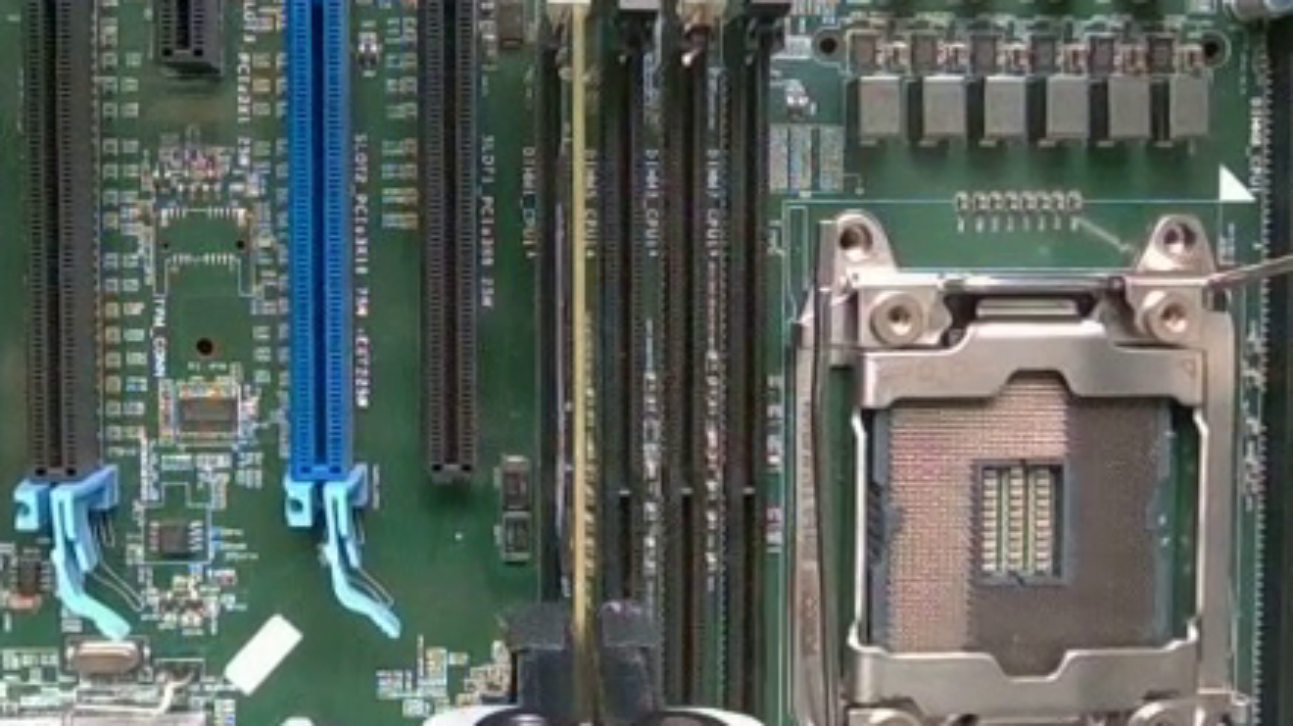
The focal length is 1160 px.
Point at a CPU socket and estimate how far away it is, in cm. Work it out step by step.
Pixel: (1018, 471)
Endpoints: (794, 511), (1235, 511)
Span in the image = 1235 - 794 = 441 px
Physical span: about 7.7 cm
Distance from the camera = focal length * physical span / span in the image = 1160 * 7.7 / 441 = 20.3 cm
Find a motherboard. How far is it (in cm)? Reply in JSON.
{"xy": [462, 142], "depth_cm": 18.8}
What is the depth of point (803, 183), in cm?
19.4
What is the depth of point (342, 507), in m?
0.18
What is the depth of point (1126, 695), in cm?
19.4
